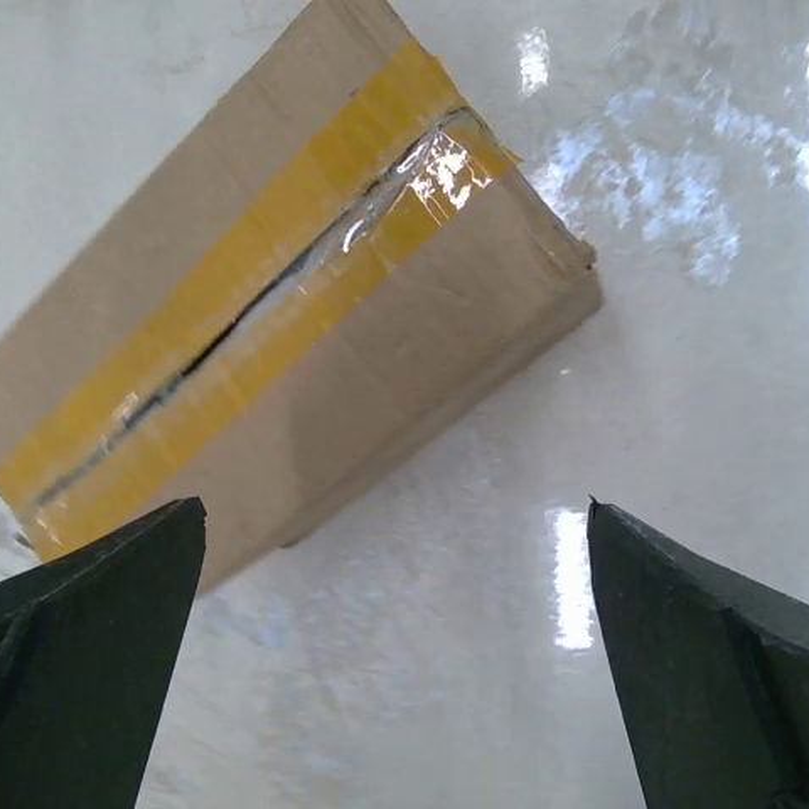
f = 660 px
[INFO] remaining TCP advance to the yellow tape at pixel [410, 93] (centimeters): 9.9
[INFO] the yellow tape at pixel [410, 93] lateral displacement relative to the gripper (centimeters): right: 0.3
